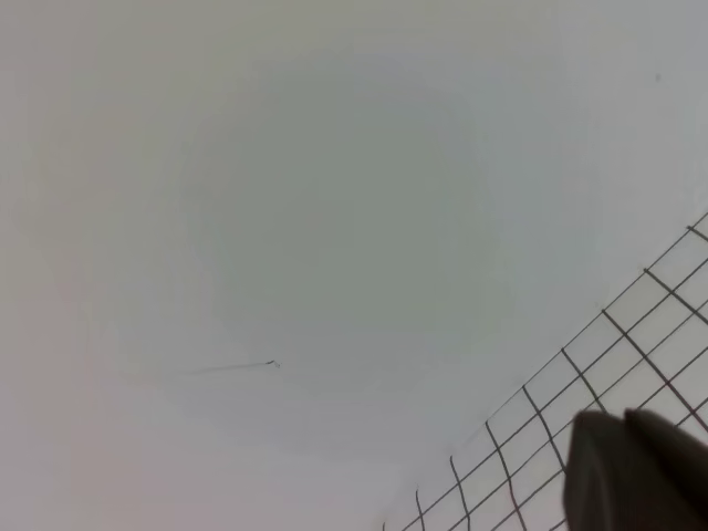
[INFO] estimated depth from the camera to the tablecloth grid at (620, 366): 0.499 metres
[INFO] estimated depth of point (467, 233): 0.551 metres
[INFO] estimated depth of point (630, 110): 0.514 metres
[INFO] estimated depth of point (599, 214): 0.545 metres
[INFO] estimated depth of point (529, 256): 0.558 metres
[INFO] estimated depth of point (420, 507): 0.594 metres
